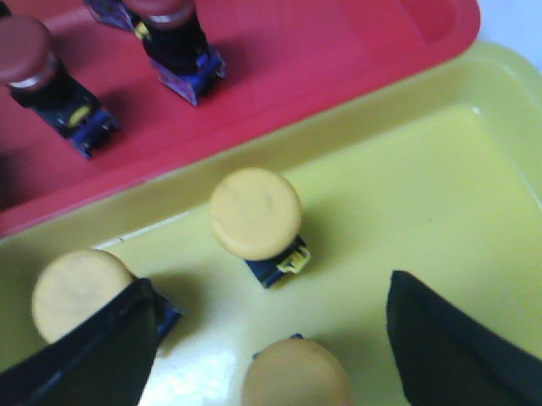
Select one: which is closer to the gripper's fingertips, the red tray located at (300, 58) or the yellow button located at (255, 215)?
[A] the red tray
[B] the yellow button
[B]
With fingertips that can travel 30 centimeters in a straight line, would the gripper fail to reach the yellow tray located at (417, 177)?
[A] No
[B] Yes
[A]
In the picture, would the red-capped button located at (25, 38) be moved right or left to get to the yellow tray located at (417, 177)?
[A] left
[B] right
[B]
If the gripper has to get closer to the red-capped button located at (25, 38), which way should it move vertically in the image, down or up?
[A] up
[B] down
[A]
